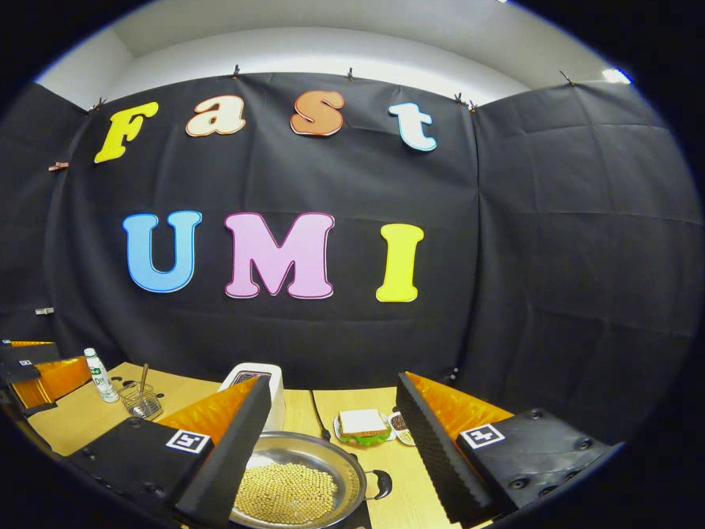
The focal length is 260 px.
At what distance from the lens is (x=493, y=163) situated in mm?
946

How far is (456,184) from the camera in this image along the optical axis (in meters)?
0.972

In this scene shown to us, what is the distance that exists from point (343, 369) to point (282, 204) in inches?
28.54

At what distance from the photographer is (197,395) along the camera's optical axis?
59.1 cm

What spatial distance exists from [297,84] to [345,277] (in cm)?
96.1

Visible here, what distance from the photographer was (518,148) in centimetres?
82.9

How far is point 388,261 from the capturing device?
91.3 centimetres

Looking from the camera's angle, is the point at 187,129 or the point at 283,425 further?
the point at 187,129

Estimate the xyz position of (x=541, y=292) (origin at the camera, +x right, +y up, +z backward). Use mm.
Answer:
(720, -117, -764)

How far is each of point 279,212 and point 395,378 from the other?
85.5 cm

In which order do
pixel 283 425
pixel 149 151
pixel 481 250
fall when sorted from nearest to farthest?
pixel 283 425
pixel 149 151
pixel 481 250

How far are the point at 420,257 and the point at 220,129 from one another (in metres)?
0.958

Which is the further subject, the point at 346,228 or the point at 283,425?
the point at 346,228

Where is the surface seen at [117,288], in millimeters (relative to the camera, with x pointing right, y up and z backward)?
(-873, -103, -641)

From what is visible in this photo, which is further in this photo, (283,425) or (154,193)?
(154,193)

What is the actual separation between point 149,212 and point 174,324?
48.0 centimetres

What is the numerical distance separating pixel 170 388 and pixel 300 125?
118.5 centimetres

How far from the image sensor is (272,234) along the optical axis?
82.7 cm

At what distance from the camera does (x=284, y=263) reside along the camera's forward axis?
0.840 metres

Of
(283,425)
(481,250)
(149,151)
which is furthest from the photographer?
(481,250)

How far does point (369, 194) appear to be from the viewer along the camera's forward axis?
892 millimetres

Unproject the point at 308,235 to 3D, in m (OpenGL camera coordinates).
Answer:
(-0.149, 0.111, -0.853)

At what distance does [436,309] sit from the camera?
0.960 meters
